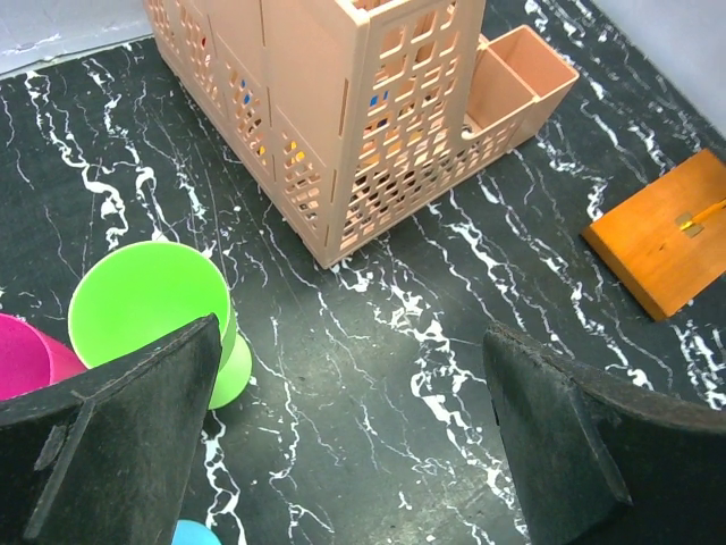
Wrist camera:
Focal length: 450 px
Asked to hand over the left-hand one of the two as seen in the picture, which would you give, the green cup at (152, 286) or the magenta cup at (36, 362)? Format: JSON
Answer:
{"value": "the magenta cup"}
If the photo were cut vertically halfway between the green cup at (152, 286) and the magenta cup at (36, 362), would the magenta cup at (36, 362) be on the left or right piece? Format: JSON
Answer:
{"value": "left"}
